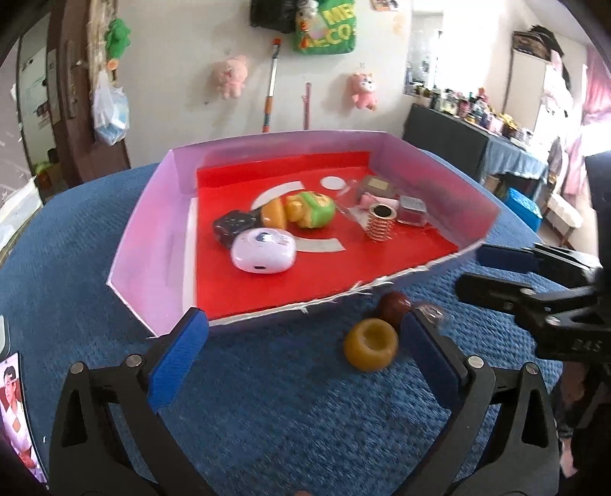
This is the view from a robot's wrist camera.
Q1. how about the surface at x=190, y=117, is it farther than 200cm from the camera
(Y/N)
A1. N

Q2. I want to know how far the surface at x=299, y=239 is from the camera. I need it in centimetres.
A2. 22.9cm

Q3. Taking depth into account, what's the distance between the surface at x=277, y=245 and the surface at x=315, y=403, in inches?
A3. 4.6in

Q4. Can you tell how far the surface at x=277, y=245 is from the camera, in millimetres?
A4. 183mm

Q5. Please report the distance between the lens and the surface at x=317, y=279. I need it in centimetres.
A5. 19.1cm

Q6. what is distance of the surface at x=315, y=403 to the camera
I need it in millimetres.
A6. 119mm

